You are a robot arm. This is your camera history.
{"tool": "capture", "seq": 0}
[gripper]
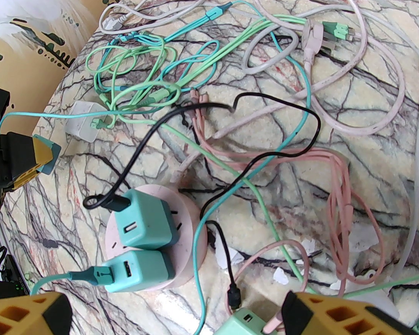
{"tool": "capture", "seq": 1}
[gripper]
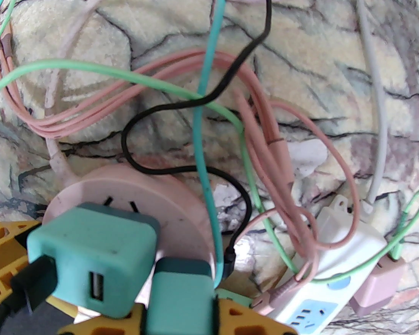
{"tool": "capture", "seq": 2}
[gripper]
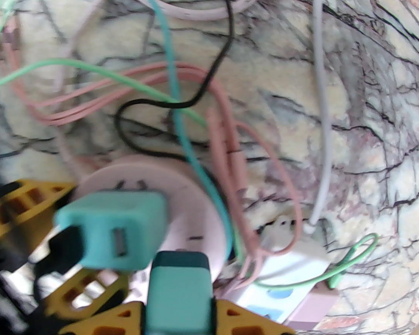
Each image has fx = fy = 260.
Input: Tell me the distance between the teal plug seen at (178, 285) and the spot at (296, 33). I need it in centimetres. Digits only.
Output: 16
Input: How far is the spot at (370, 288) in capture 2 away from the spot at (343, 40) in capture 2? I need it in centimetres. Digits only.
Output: 24
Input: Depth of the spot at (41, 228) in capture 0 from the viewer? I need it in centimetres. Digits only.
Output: 34
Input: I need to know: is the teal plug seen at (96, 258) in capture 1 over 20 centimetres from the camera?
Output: No.
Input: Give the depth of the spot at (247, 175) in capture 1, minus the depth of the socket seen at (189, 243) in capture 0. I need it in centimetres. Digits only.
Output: -7
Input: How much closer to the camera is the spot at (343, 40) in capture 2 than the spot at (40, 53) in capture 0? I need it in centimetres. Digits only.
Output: 31
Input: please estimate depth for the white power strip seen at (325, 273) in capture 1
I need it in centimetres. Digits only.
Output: 13
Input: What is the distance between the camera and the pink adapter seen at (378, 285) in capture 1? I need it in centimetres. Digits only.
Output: 14
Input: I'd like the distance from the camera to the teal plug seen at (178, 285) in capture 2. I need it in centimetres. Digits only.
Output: 9
